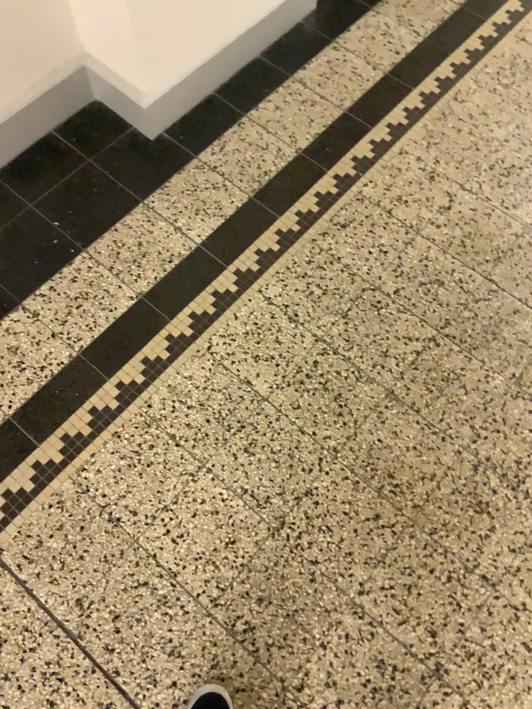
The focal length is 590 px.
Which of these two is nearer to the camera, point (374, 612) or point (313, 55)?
point (374, 612)

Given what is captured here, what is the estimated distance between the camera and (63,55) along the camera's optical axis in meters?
1.53

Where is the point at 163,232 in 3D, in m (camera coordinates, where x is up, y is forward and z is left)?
(0.30, 1.51, 0.26)

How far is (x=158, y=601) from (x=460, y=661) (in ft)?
1.94

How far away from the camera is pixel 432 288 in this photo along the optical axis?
146 cm

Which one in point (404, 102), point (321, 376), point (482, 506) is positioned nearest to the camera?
point (482, 506)

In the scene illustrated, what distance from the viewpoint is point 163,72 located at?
1.52 meters

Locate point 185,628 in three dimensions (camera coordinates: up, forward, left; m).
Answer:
(-0.55, 1.13, 0.15)

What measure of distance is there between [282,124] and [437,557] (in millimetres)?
1205

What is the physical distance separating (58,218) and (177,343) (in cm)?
48

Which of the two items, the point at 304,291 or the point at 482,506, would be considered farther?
the point at 304,291

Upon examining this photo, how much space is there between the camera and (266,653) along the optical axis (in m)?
1.12

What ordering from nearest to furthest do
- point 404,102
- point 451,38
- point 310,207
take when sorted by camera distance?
point 310,207 < point 404,102 < point 451,38

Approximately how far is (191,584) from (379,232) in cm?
96

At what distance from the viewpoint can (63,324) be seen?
1397 mm

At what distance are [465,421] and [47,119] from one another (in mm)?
1334

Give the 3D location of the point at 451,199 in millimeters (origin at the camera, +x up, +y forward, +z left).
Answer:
(398, 1572, -502)

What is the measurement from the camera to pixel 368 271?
1.47 m

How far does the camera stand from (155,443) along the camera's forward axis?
1284 mm

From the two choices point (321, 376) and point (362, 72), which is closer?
point (321, 376)

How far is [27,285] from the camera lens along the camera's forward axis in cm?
144

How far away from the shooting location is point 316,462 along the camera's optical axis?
127cm

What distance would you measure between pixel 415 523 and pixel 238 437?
1.36ft
